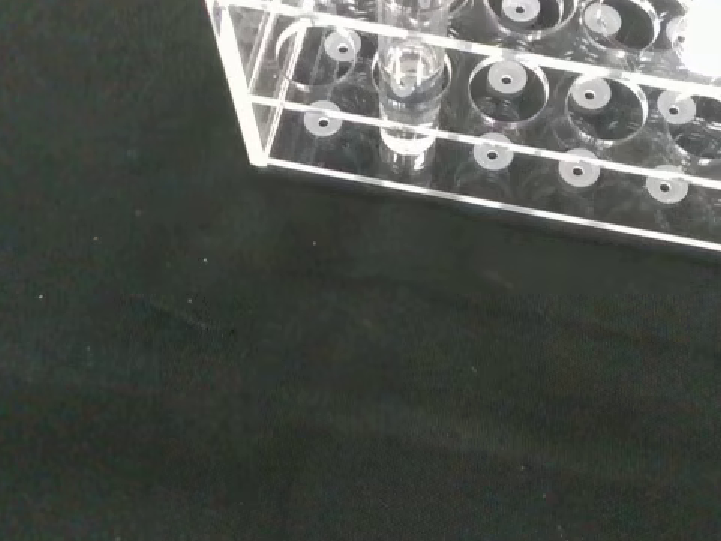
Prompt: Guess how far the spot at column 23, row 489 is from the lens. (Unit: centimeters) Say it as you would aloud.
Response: twenty-two centimetres

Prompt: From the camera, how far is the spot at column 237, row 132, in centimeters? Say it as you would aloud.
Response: twenty-six centimetres

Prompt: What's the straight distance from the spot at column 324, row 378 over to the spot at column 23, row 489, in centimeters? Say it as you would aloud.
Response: eight centimetres

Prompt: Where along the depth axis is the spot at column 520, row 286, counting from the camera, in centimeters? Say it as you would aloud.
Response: twenty-four centimetres

